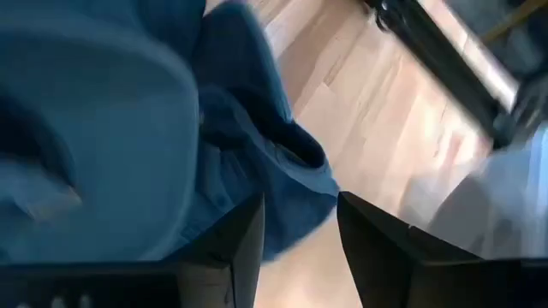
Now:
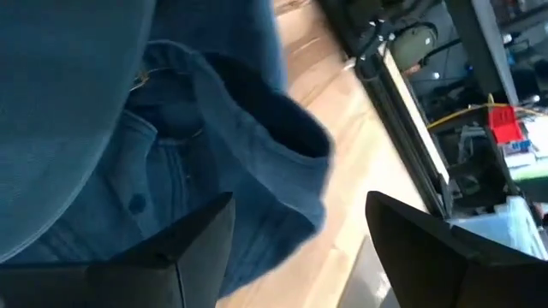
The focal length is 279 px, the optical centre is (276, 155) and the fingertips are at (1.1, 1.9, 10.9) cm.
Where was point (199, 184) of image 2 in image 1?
[258, 179]
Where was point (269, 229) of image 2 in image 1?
[311, 201]
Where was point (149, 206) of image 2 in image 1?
[228, 201]
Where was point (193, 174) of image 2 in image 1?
[251, 174]
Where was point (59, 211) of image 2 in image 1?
[182, 217]
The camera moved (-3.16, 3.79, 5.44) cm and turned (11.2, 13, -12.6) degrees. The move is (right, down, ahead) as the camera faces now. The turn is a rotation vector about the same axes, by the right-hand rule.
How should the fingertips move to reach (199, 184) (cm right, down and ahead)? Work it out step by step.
In image 1: (258, 179)
Lens distortion: small
Corrected for the turn = (258, 179) rotated by (-11.2, -13, 12.6) degrees = (179, 225)
Disparity in y = 225 - 184 = 41 px
Pixels from centre = 225 - 155 = 70 px
Depth = (focal length * move down - pixels from centre * move ahead) / disparity = (279 * 3.79 - 70 * 5.44) / 41 = (1057.41 - 380.8) / 41 = 676.61 / 41 = 16.5 cm
Right of the camera = (x - centre x) * depth / focal length = (199 - 276) * 16.5 / 279 = -4.6 cm
Down from the camera = (y - centre y) * depth / focal length = (184 - 155) * 16.5 / 279 = 1.7 cm
Offset = (right, down, depth) - fingertips = (-4.6, 1.7, 16.5) - (1.1, 1.9, 10.9) = (-5.7, -0.2, 5.6) cm
Would closing now pinch that exact spot? no
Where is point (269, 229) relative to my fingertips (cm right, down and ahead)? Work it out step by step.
In image 1: (311, 201)
Lens distortion: small
Corrected for the turn = (311, 201) rotated by (-11.2, -13, 12.6) degrees = (230, 259)
Disparity in x = 230 - 269 = -39 px
Pixels from centre = 230 - 276 = -46 px
Depth = (focal length * move right - pixels from centre * move ahead) / disparity = (279 * (-3.16) - (-46) * 5.44) / (-39) = (-881.64 - (-250.24)) / (-39) = -631.4 / (-39) = 16.2 cm
Right of the camera = (x - centre x) * depth / focal length = (269 - 276) * 16.2 / 279 = -0.4 cm
Down from the camera = (y - centre y) * depth / focal length = (229 - 155) * 16.2 / 279 = 4.3 cm
Offset = (right, down, depth) - fingertips = (-0.4, 4.3, 16.2) - (1.1, 1.9, 10.9) = (-1.5, 2.4, 5.3) cm
Would closing now pinch that exact spot? no
